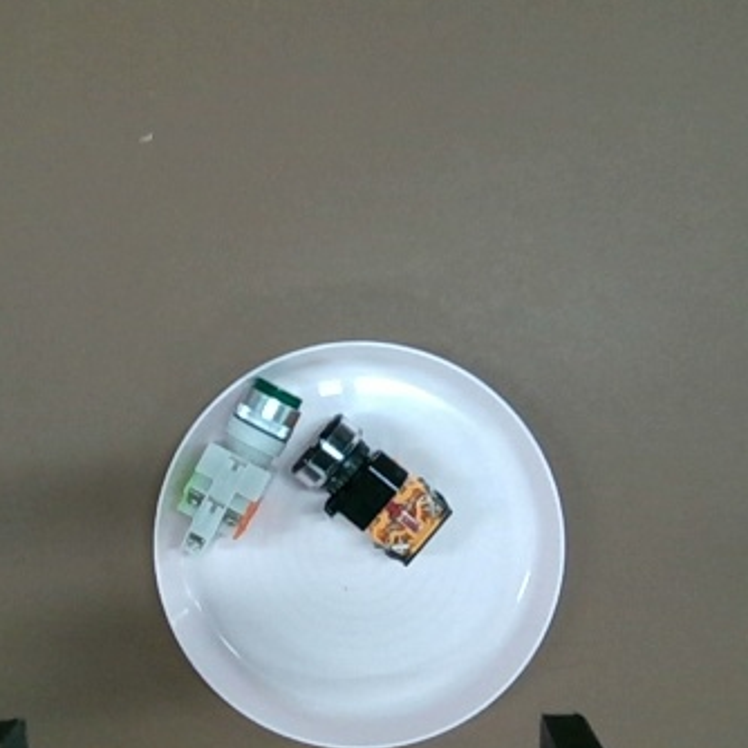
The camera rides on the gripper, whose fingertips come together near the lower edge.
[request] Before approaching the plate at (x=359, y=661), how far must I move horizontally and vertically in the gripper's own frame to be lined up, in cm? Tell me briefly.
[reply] Move 2.2 centimetres right and 8.2 centimetres down.
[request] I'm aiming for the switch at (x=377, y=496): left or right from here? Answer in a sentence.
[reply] In this image, the switch at (x=377, y=496) sits on the gripper's right.
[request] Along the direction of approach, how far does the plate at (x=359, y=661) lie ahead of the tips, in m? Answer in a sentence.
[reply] The axial distance from the jaws to the plate at (x=359, y=661) is 0.234 metres.
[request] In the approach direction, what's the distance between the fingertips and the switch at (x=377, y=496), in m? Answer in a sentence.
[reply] The along-axis distance from the fingertips to the switch at (x=377, y=496) works out to 0.212 metres.
